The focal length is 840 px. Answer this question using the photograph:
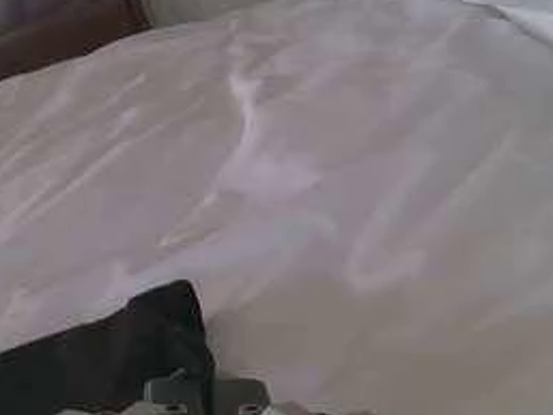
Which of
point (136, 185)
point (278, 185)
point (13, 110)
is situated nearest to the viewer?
point (278, 185)

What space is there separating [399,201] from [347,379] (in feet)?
0.440

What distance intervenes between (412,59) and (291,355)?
37.9cm

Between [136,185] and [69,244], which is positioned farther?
[136,185]

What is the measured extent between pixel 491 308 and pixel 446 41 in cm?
39.4

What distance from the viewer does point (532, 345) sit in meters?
0.301

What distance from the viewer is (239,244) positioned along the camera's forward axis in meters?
0.453

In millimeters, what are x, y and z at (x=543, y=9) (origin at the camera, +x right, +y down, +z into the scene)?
(191, -144, 641)

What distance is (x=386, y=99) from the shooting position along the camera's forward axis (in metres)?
0.609

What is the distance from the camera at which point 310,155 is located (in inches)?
22.11

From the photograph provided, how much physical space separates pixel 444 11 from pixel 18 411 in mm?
572

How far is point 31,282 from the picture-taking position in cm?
50.3

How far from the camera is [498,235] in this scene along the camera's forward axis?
372 mm

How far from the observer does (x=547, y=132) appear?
1.453ft

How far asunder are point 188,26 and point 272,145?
1.039 metres

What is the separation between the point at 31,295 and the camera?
0.475 m

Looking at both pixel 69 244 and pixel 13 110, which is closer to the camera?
pixel 69 244

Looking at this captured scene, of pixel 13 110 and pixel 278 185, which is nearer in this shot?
pixel 278 185

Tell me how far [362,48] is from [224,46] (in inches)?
17.80

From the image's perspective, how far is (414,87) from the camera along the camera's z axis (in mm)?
609

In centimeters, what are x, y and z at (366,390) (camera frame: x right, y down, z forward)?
(3.2, 6.6, 31.3)

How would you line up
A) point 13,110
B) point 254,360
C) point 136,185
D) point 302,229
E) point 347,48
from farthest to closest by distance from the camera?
point 13,110 > point 347,48 > point 136,185 > point 302,229 > point 254,360

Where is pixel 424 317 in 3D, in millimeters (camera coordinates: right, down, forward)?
(57, 43, 341)
